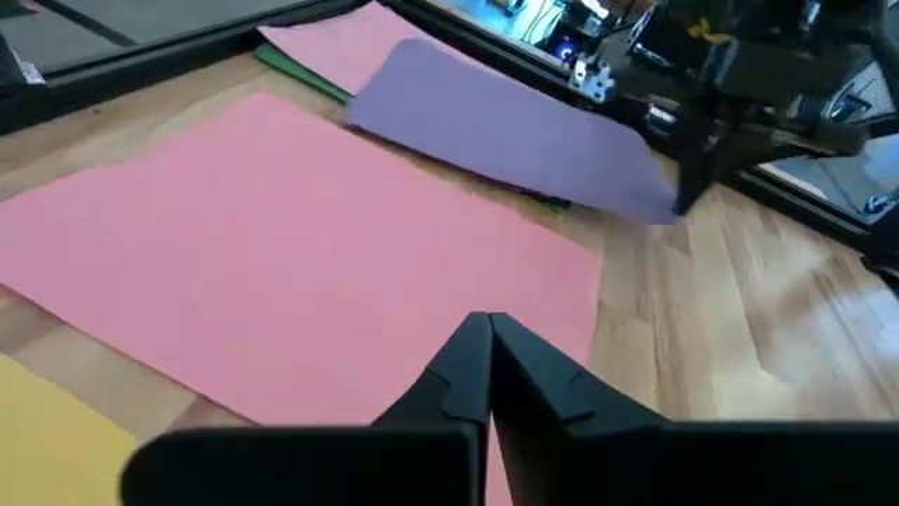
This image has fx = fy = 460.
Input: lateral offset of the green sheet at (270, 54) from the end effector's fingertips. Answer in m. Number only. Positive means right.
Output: -0.175
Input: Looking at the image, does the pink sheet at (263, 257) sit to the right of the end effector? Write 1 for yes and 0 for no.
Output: 0
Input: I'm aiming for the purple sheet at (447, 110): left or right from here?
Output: left
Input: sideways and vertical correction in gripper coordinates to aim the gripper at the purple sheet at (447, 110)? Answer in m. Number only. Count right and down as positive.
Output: -0.017, -0.040
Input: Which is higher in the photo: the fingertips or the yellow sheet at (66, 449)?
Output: the fingertips
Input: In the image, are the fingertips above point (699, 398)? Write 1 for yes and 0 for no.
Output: 1
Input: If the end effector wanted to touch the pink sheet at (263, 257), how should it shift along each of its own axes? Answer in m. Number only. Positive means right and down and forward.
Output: -0.115, 0.030, 0.139
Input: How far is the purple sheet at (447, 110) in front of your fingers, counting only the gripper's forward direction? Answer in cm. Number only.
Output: 36.9
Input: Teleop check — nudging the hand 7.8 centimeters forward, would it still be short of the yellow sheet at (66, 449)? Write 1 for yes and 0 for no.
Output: 0
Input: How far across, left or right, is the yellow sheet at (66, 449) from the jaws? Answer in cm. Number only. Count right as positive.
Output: -14.9
